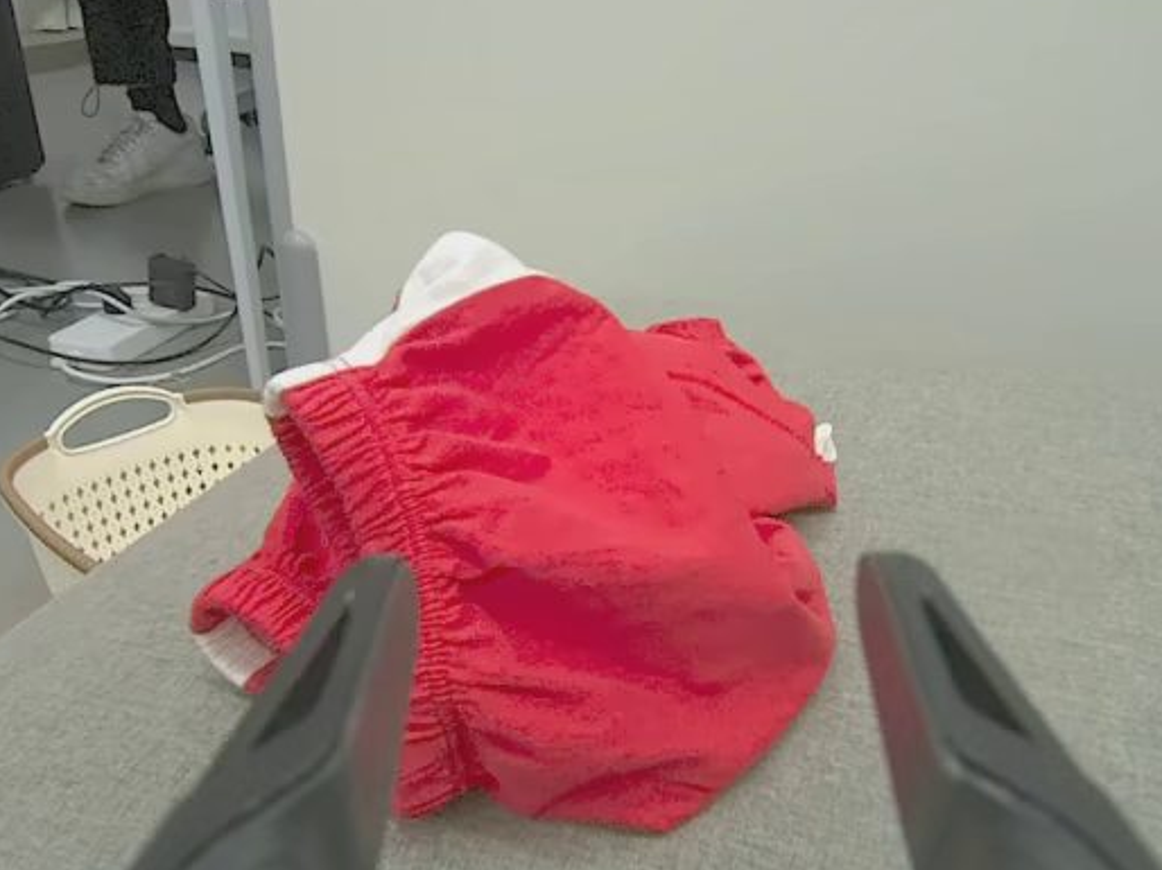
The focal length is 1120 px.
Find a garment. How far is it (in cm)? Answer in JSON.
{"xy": [573, 550], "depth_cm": 24.1}
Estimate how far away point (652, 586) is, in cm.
24.7
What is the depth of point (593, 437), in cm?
28.2
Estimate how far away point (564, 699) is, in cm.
24.2
